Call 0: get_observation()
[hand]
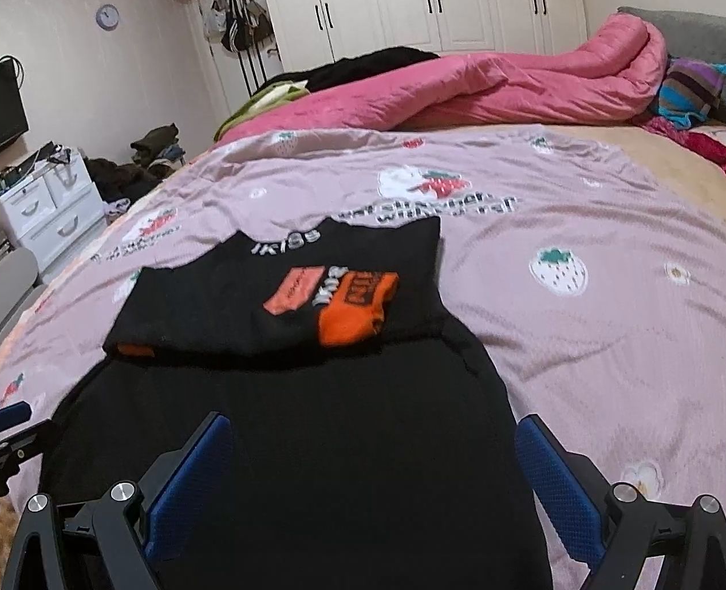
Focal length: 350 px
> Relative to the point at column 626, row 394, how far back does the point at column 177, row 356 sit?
Roughly 0.121 m.
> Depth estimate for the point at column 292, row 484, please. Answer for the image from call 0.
Roughly 0.183 m from the viewpoint.
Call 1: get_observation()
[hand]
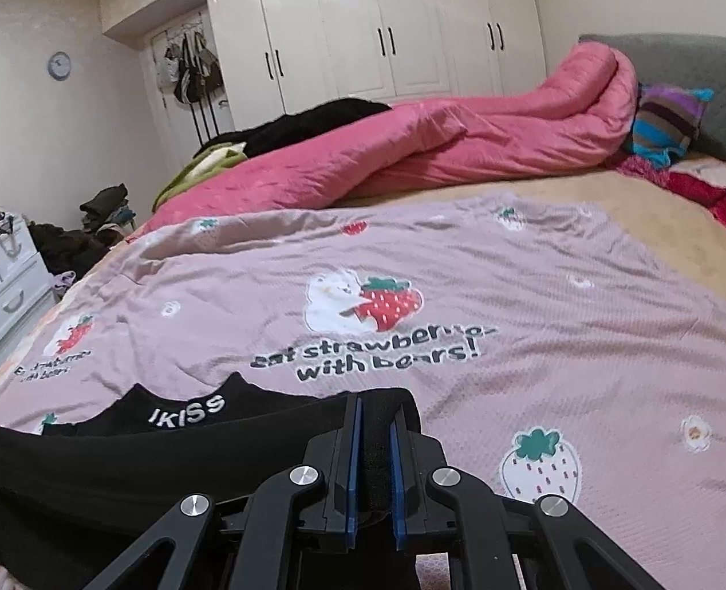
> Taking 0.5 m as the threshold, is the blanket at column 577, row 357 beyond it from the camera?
no
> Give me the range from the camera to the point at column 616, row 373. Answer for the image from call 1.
About 0.245 m.
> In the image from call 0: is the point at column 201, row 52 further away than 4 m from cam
no
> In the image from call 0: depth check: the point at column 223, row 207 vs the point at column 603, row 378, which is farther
The point at column 223, row 207 is the farther one.
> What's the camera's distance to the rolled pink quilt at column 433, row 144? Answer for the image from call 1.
Looks like 0.830 m.
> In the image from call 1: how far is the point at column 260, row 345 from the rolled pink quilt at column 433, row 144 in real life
They're about 0.689 m apart.
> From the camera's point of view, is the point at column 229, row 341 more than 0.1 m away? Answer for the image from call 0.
yes
